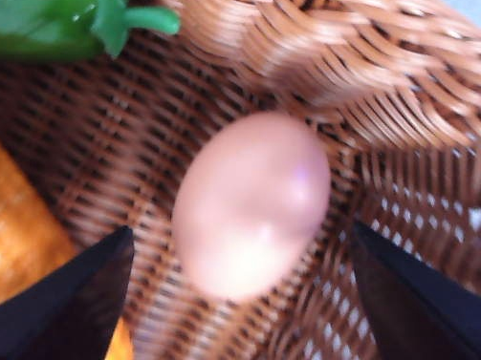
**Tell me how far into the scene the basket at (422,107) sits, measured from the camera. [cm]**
12.2 cm

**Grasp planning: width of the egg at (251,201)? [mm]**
42 mm

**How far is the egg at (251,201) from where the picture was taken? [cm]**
12.1 cm

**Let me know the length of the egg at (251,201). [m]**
0.059 m

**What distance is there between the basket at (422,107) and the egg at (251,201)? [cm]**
5.5 cm

